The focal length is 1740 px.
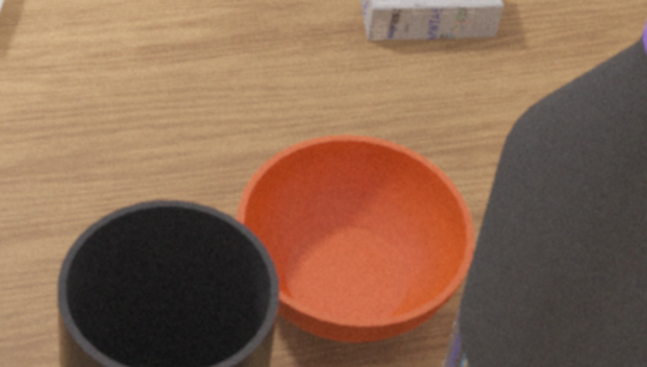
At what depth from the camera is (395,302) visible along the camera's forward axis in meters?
0.77

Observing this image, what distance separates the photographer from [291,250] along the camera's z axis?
777 mm

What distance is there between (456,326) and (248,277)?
0.365 feet

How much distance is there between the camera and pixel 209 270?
2.236ft

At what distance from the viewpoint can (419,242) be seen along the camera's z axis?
778mm

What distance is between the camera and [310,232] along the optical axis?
78.4 cm

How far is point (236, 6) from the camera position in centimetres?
87.4

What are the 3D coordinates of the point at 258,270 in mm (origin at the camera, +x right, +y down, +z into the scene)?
(-24, 32, 654)

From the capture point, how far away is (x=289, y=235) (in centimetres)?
77.8

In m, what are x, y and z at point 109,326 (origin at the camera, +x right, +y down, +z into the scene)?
(-0.086, 0.057, 0.702)

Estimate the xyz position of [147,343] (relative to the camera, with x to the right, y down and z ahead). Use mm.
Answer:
(-73, 66, 725)

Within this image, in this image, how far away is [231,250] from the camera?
2.178ft

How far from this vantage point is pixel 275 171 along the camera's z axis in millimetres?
765
